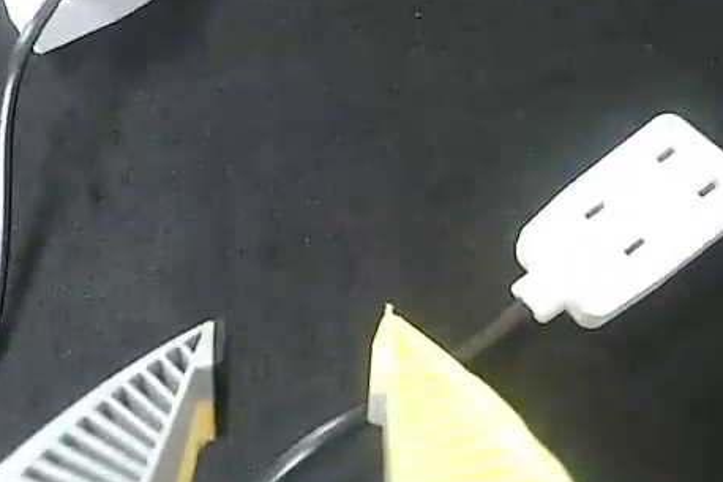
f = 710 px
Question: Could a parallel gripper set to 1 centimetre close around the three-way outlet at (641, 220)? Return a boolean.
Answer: False

